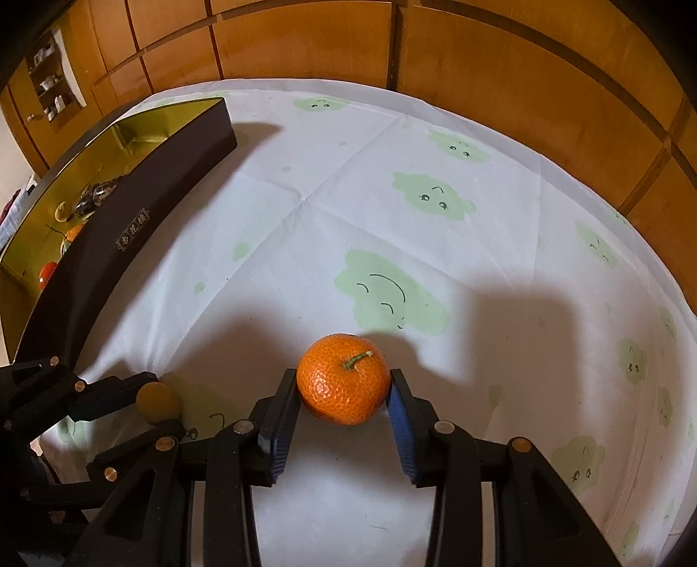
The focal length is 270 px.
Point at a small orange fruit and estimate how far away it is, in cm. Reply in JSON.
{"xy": [342, 373], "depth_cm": 9.8}
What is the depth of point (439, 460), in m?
0.067
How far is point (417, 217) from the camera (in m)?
0.176
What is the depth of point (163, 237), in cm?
16.5
